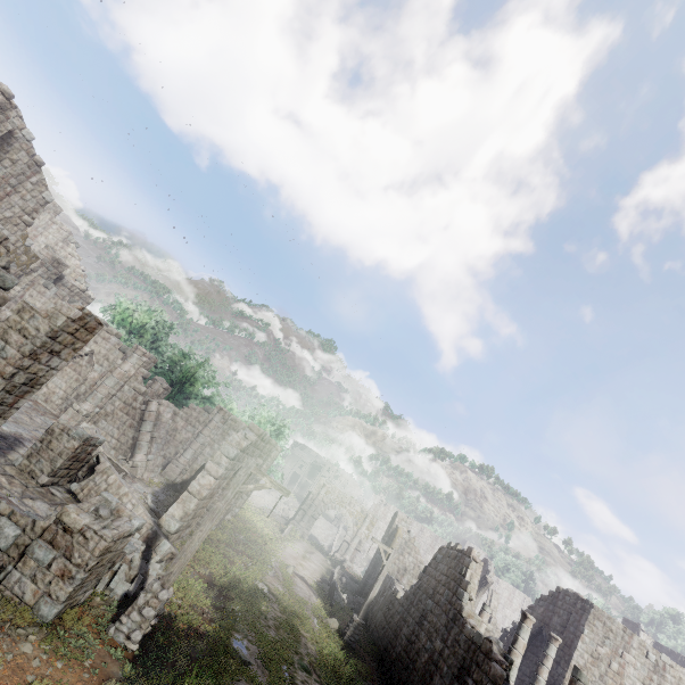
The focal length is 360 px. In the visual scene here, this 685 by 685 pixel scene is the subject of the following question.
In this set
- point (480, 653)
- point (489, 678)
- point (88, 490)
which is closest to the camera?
point (489, 678)

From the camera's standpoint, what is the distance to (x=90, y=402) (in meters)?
22.2

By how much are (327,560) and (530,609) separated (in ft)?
54.1

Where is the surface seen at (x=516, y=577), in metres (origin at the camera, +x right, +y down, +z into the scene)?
(37.61, 51.05, 77.84)

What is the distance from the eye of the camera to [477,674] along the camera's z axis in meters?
11.8

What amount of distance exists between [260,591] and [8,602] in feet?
35.5

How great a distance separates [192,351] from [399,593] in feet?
85.2

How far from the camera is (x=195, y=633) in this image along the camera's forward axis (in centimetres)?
1034

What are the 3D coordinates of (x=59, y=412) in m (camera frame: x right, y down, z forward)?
(-17.27, 4.33, 22.39)

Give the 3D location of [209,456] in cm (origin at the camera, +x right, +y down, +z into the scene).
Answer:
(-981, 854, 2699)

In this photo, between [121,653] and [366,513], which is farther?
[366,513]

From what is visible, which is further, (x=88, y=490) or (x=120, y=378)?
(x=120, y=378)

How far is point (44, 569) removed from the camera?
7753mm

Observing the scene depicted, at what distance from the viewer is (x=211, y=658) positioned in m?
9.61

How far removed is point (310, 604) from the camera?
1906 cm

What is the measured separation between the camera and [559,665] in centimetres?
2030

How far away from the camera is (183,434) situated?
1078 inches

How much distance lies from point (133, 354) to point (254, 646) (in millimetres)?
18316

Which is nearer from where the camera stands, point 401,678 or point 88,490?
point 88,490

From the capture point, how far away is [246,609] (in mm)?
13754

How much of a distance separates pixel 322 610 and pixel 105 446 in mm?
14704

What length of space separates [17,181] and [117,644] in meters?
24.8

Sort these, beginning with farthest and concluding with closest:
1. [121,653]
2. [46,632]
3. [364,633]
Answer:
[364,633] > [121,653] > [46,632]
